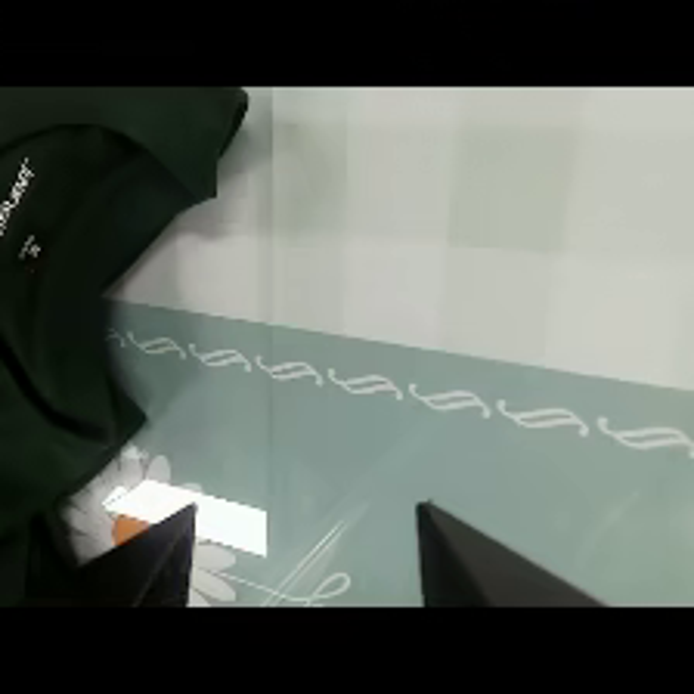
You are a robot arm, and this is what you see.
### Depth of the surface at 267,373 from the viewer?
31.9 centimeters

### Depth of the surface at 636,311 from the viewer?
23.8 centimeters

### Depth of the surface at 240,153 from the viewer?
29.1 centimeters

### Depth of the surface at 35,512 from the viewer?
38.5 centimeters

